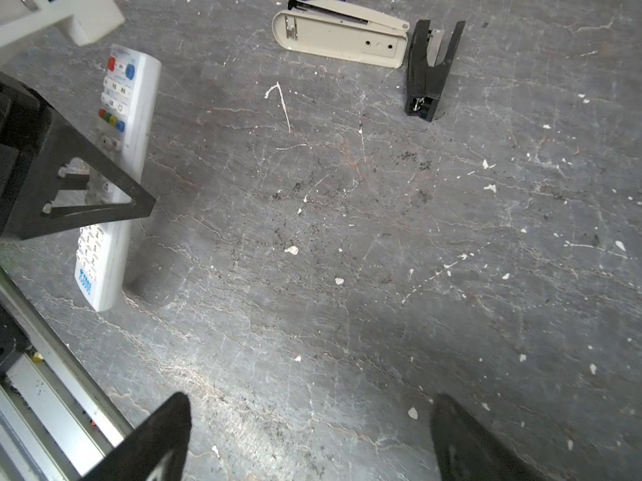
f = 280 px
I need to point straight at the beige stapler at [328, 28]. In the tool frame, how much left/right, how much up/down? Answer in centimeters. Go 2.3 cm right and 15.5 cm up.
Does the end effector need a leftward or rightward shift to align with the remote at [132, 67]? Confirmed: left.
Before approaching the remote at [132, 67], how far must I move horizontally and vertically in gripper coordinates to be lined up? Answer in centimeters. Shift 12.2 cm left and 10.6 cm up.
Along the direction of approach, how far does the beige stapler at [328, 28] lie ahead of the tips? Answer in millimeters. 322 mm in the pointing direction.
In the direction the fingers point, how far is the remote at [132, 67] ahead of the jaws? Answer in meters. Around 0.166 m forward.
